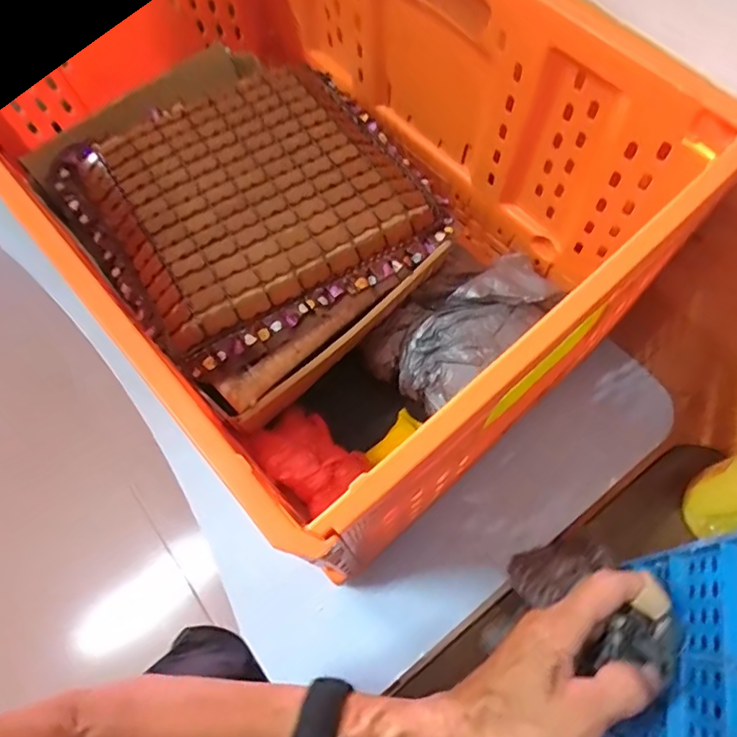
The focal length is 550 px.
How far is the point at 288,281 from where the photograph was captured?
47.8 cm

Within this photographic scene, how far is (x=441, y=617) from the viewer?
52.0 cm

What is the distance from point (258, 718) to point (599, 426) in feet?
1.433

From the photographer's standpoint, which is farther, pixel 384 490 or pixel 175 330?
pixel 175 330

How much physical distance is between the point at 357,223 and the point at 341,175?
5.6 centimetres

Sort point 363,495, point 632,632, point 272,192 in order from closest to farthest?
point 363,495
point 632,632
point 272,192

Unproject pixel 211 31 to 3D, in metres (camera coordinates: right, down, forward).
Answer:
(-0.204, -0.439, 0.720)

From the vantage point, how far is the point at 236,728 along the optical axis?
0.295 m

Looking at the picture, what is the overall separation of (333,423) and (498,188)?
308mm

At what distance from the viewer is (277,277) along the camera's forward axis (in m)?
0.474

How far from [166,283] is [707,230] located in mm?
452

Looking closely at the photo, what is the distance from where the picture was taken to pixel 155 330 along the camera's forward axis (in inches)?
18.99

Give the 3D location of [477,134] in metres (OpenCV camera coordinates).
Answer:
(0.112, -0.238, 0.564)

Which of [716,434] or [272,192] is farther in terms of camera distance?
[716,434]

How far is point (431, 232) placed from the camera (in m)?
0.532

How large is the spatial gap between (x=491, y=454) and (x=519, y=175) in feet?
0.939

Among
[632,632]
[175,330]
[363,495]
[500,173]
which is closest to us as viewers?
[363,495]

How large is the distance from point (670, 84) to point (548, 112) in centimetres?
11.7

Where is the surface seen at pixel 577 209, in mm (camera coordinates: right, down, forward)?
(199, -151, 527)

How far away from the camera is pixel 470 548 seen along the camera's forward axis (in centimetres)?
54.8

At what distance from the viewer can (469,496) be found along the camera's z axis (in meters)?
0.565

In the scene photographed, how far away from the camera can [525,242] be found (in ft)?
1.997
